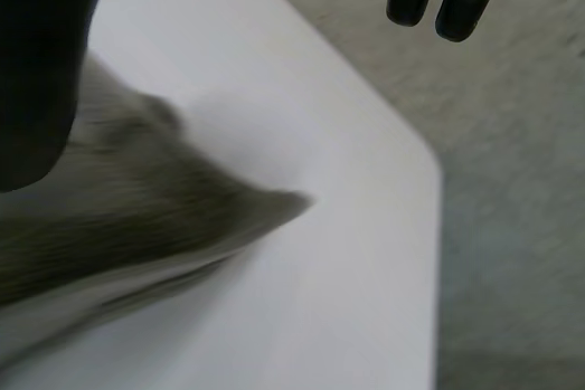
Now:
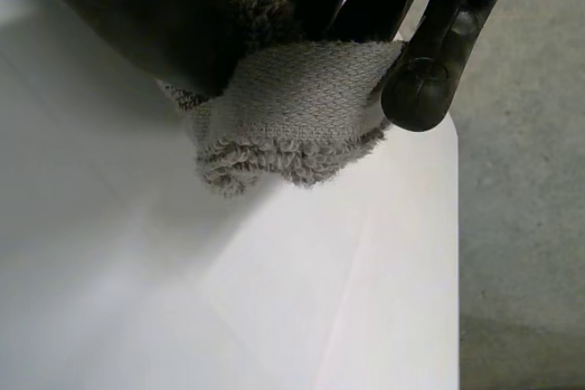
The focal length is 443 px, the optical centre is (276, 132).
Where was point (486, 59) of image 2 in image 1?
[454, 87]
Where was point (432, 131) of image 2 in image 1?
[402, 177]
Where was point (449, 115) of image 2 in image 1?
[429, 149]
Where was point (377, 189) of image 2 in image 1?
[307, 280]
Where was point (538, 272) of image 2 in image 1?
[564, 298]
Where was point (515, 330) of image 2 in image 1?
[555, 364]
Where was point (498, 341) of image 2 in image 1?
[540, 377]
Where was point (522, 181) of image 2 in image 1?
[523, 205]
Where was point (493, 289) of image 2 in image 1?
[521, 323]
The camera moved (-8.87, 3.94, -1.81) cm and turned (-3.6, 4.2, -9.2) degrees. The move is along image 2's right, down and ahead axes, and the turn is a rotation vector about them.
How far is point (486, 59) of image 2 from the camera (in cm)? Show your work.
Same point in image 1: (454, 87)
Lens distortion: small
Corrected for the turn = (454, 87) rotated by (3.6, -4.2, 9.2) degrees = (425, 86)
Disparity in x = 425 - 486 = -61 px
Pixels from centre = 425 - 276 = 149 px
Depth = (focal length * move right - pixels from centre * move ahead) / disparity = (443 * (-8.87) - 149 * (-1.81)) / (-61) = (-3929.41 - (-269.69)) / (-61) = -3659.72 / (-61) = 60.0 cm
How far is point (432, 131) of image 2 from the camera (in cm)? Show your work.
Same point in image 1: (402, 177)
Lens distortion: small
Corrected for the turn = (402, 177) rotated by (3.6, -4.2, 9.2) degrees = (361, 165)
Disparity in x = 361 - 432 = -71 px
Pixels from centre = 361 - 276 = 85 px
Depth = (focal length * move right - pixels from centre * move ahead) / disparity = (443 * (-8.87) - 85 * (-1.81)) / (-71) = (-3929.41 - (-153.85)) / (-71) = -3775.56 / (-71) = 53.2 cm
